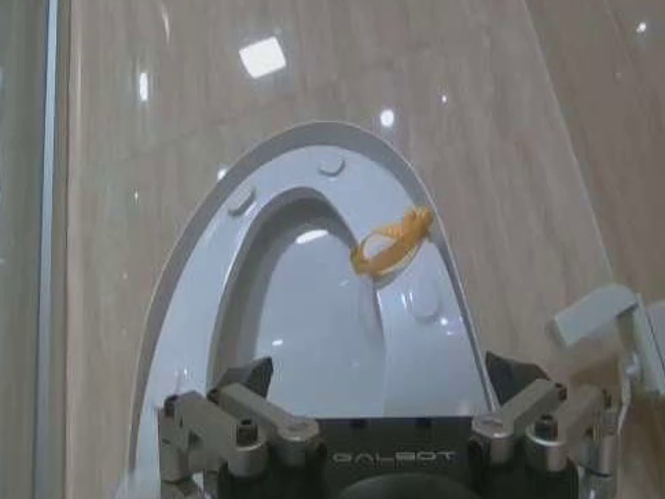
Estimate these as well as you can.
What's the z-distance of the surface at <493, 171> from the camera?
I'd estimate 91.6 centimetres.
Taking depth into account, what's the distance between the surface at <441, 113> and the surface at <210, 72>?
My estimate is 54.5 centimetres.
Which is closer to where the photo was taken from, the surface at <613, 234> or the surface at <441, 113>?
The surface at <613, 234> is nearer.
